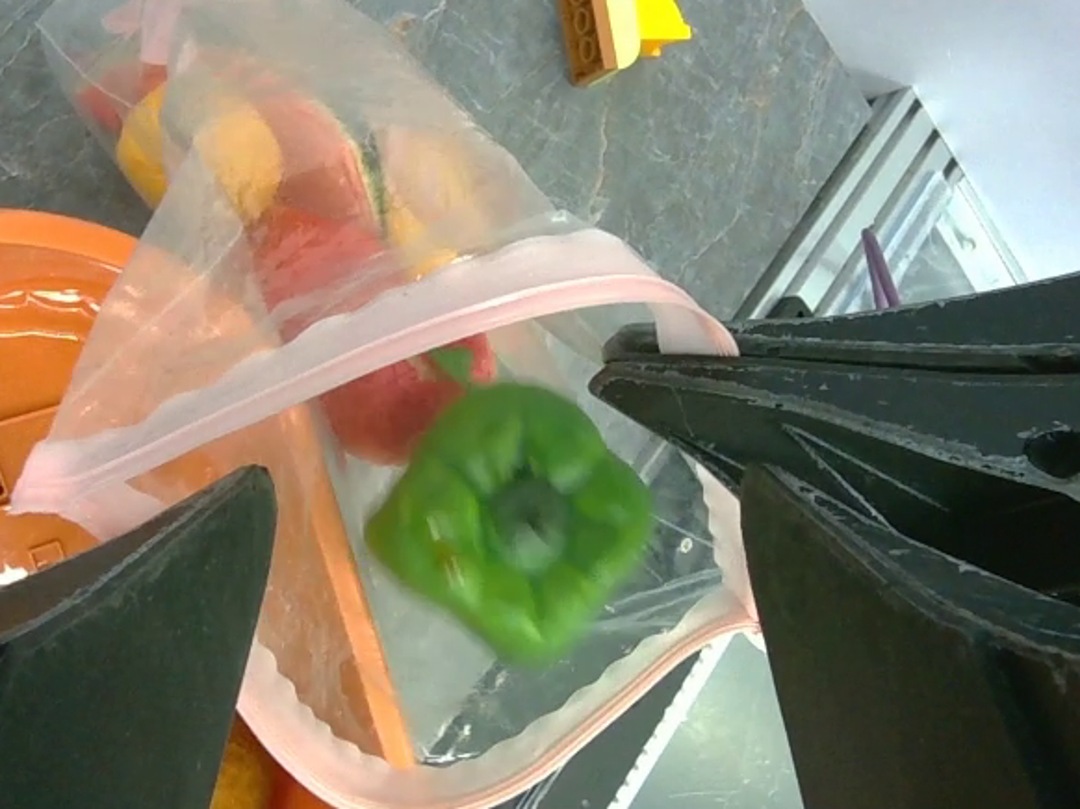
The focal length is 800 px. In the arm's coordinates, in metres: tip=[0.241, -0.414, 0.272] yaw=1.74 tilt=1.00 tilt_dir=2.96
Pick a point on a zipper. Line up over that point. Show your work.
Zipper: at (459, 312)
Where the gripper would land: (253, 434)
Error right in the picture ≈ -0.016 m (measured in the arm's xy plane; from this camera angle, the point appears right of the landing spot)
Error up in the picture ≈ 0.028 m
Picture right, in the arm's axes = (cos(yaw), sin(yaw)) = (cos(1.74), sin(1.74)) = (-0.168, 0.986)
Picture up, in the arm's axes = (-sin(yaw), cos(yaw)) = (-0.986, -0.168)
Move = error right × picture right + error up × picture up = -0.016 × (-0.168, 0.986) + 0.028 × (-0.986, -0.168) = (-0.025, -0.020) m
Goal = tip + move = (0.241, -0.414) + (-0.025, -0.020) = (0.216, -0.434) m
Distance to move = √((-0.025)² + (-0.020)²) = 0.032 m
Lined up to begin with (within 0.02 m)? 0.032 ≥ 0.02, so no
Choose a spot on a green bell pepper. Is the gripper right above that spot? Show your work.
Green bell pepper: at (511, 516)
Where the gripper would land: (253, 434)
Error right in the picture ≈ 0.028 m
Error up in the picture ≈ -0.016 m
Picture right, in the arm's axes = (cos(yaw), sin(yaw)) = (cos(1.74), sin(1.74)) = (-0.168, 0.986)
Picture up, in the arm's axes = (-sin(yaw), cos(yaw)) = (-0.986, -0.168)
Move = error right × picture right + error up × picture up = 0.028 × (-0.168, 0.986) + (-0.016) × (-0.986, -0.168) = (0.011, 0.030) m
Goal = tip + move = (0.241, -0.414) + (0.011, 0.030) = (0.252, -0.384) m
Distance to move = √(0.011² + 0.030²) = 0.032 m
Lined up (within 0.02 m)? 0.032 ≥ 0.02, so no
